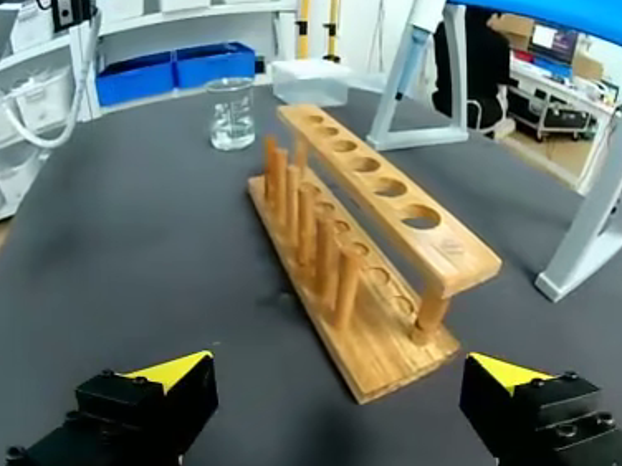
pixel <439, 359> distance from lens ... 17.9cm
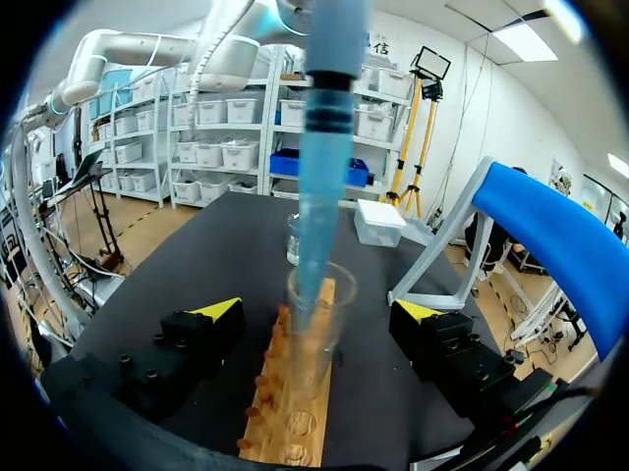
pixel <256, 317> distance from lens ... 26.8cm
